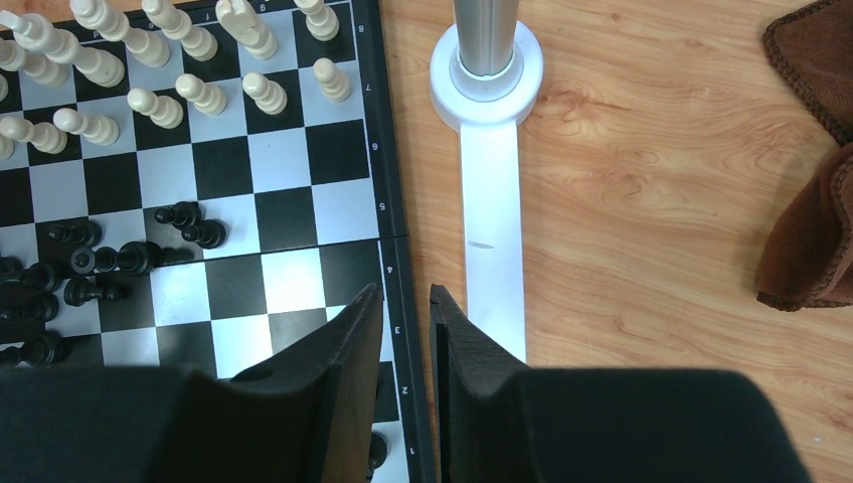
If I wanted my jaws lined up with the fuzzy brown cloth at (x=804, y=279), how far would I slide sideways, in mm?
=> Right: 189mm.
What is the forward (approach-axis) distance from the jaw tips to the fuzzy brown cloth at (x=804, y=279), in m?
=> 0.037m.
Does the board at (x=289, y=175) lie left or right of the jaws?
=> Left.
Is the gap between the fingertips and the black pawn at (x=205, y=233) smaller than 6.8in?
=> Yes.
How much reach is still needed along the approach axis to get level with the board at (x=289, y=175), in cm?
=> 9.3cm.
